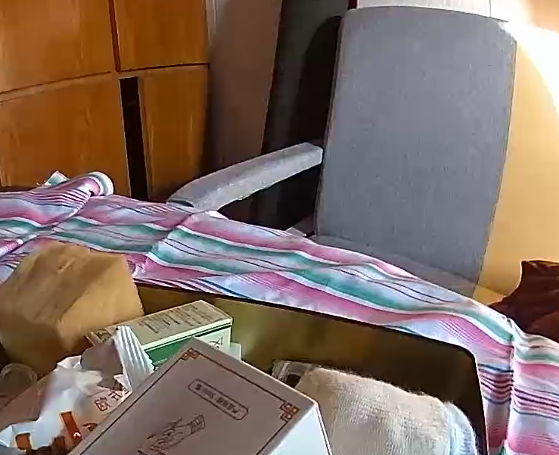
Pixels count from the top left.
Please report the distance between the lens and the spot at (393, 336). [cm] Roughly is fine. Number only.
24
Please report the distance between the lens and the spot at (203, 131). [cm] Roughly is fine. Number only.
138
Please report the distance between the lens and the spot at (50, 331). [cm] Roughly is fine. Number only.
20
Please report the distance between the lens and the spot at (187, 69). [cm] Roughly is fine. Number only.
128
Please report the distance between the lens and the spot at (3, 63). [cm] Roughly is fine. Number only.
79
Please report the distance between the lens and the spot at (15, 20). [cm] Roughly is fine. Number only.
79
